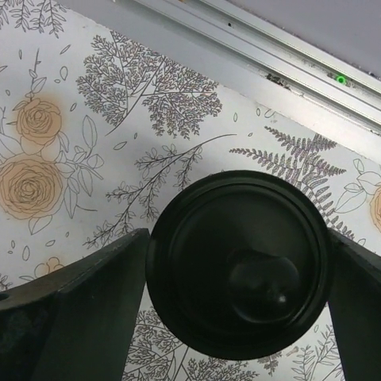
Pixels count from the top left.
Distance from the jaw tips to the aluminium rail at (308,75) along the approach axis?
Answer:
0.151 m
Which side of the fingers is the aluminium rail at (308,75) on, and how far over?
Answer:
right by 0.056 m
